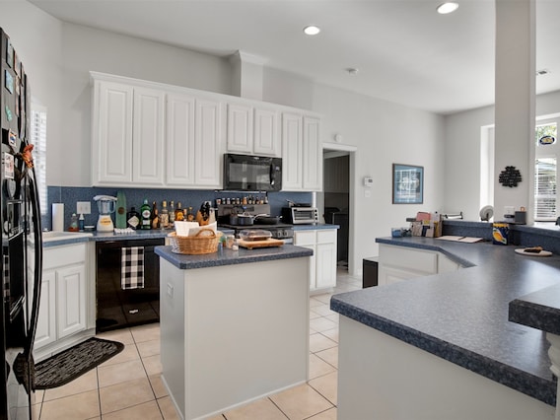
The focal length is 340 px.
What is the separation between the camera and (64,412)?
200 centimetres

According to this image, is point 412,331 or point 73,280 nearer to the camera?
point 412,331

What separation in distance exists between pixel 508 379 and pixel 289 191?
4.25 m

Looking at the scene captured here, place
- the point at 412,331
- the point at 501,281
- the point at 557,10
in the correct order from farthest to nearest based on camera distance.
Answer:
1. the point at 557,10
2. the point at 501,281
3. the point at 412,331

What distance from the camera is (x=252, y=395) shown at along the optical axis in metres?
2.10

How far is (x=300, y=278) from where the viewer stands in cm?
223

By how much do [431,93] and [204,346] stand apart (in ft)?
18.4

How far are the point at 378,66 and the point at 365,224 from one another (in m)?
2.50

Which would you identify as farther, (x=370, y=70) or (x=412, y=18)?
(x=370, y=70)

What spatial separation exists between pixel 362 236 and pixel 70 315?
4.32 m

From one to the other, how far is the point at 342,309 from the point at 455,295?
0.44m

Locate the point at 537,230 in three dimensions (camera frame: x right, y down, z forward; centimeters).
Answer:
(180, 14, 240)

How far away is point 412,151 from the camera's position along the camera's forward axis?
6632 mm

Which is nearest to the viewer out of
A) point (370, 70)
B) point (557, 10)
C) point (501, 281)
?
point (501, 281)

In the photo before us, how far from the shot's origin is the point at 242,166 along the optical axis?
414 cm

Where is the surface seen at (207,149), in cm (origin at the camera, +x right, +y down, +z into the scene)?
(-84, -70, 395)

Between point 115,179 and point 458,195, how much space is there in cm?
634

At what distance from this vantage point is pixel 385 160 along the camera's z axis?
20.3 ft

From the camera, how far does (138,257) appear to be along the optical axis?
3199mm

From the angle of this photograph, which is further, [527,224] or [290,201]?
[290,201]

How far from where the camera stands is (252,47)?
4.13 metres

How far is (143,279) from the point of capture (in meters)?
3.23

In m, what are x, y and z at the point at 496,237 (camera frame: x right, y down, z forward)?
(1.65, 0.21, 2.60)
